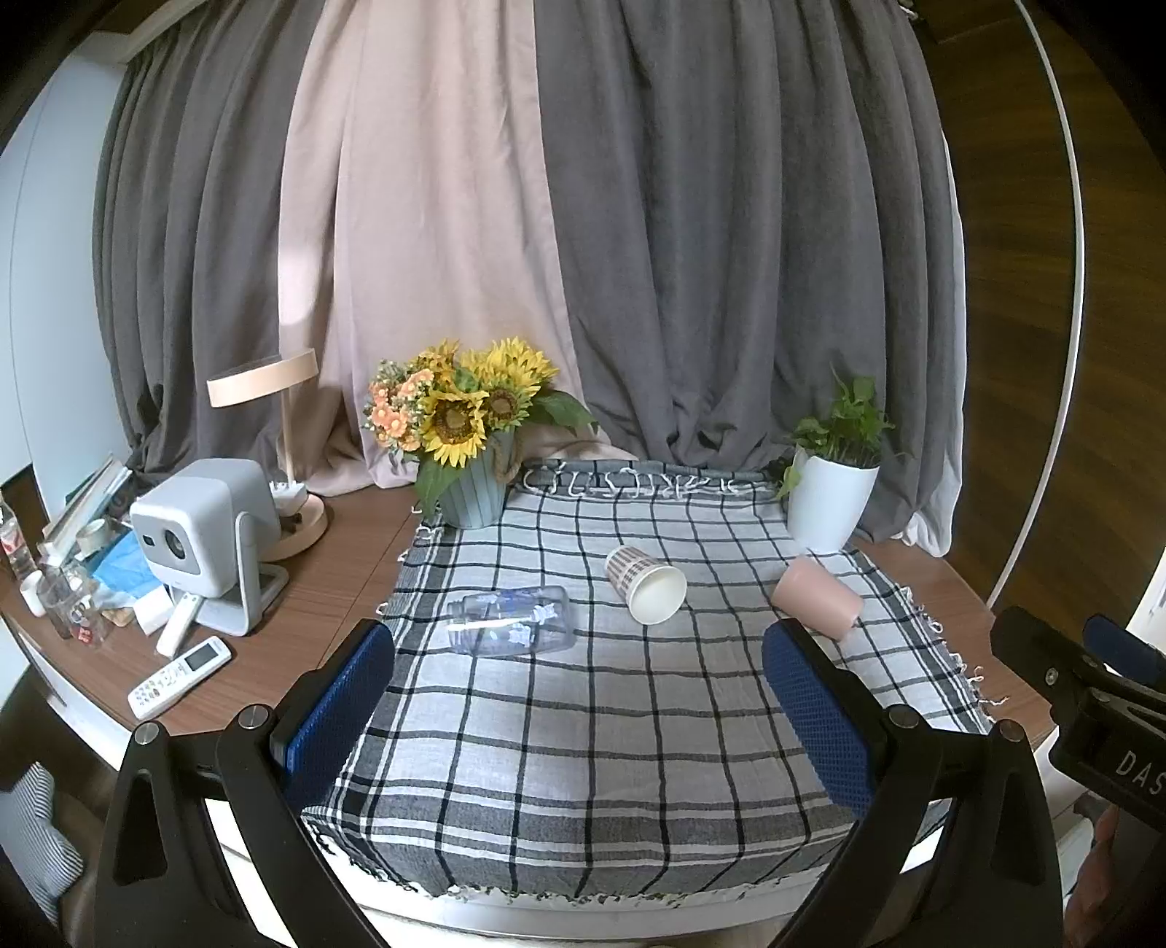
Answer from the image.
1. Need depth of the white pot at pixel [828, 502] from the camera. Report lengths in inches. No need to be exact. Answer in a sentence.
The camera sees the white pot at pixel [828, 502] at a depth of 23 in.
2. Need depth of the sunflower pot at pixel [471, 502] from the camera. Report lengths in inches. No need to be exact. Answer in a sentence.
The camera sees the sunflower pot at pixel [471, 502] at a depth of 25 in.
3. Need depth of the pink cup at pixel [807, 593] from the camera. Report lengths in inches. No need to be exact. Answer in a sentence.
The camera sees the pink cup at pixel [807, 593] at a depth of 18 in.
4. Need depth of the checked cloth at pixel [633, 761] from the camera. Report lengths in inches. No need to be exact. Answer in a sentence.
The camera sees the checked cloth at pixel [633, 761] at a depth of 13 in.
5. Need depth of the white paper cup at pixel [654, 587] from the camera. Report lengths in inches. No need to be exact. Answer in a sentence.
The camera sees the white paper cup at pixel [654, 587] at a depth of 19 in.
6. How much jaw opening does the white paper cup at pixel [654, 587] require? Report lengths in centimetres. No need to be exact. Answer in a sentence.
A grasp on the white paper cup at pixel [654, 587] requires a jaw opening of about 6 cm.
